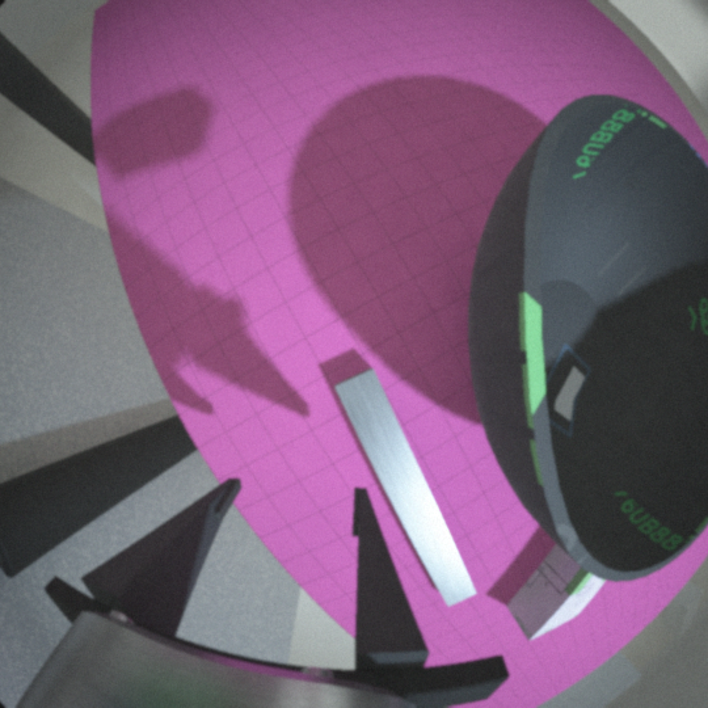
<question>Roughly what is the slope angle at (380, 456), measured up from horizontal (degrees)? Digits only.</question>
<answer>0</answer>
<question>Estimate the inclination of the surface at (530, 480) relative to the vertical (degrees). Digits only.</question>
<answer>1</answer>
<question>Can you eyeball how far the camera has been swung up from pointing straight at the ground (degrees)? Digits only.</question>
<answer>1</answer>
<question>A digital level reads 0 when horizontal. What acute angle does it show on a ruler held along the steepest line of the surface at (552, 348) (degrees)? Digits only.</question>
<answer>0</answer>
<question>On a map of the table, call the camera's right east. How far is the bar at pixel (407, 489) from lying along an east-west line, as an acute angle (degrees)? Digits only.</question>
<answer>65</answer>
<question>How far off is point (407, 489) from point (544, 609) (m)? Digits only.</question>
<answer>0.120</answer>
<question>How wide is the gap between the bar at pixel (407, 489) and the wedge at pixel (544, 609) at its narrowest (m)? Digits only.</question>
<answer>0.043</answer>
